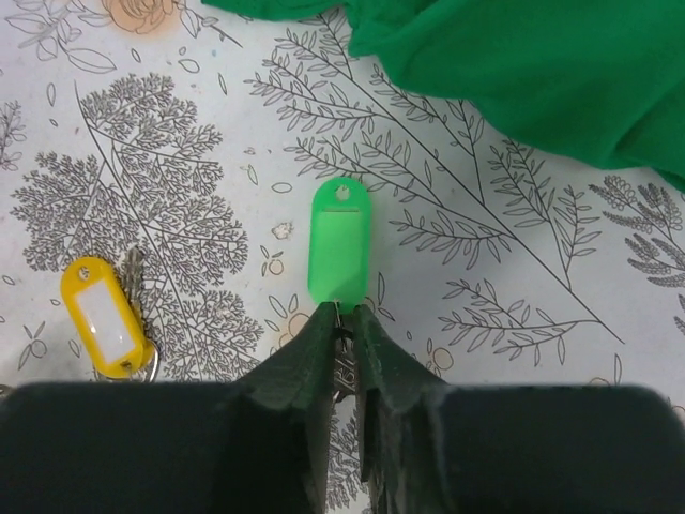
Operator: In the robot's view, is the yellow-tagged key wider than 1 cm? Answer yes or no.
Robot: yes
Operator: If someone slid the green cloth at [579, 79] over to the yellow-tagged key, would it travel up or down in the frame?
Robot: down
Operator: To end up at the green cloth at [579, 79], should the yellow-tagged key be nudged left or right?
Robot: right
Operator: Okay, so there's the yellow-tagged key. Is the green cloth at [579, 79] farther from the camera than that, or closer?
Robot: closer
